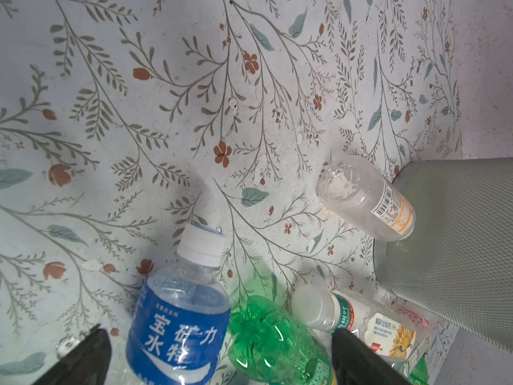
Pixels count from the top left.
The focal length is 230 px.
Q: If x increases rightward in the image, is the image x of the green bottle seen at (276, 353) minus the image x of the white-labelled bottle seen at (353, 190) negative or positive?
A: Negative.
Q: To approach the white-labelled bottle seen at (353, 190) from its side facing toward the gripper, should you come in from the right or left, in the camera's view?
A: Left.
